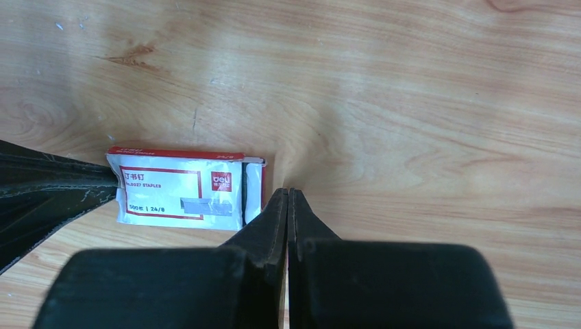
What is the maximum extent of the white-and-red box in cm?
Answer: 7.3 cm end to end.
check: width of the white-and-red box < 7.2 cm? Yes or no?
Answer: Yes.
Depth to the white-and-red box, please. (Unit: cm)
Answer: 14.4 cm.
